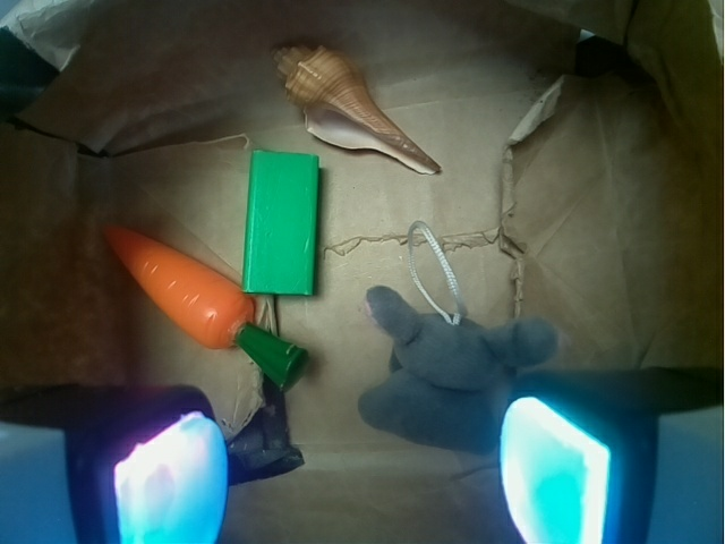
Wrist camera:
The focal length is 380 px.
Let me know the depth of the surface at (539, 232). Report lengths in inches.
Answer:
Approximately 6.2 inches.
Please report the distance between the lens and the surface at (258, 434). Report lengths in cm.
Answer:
Approximately 16.7 centimetres.
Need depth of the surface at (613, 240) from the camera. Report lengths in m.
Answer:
Approximately 0.154 metres.
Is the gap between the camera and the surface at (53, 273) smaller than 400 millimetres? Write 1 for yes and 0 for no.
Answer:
1
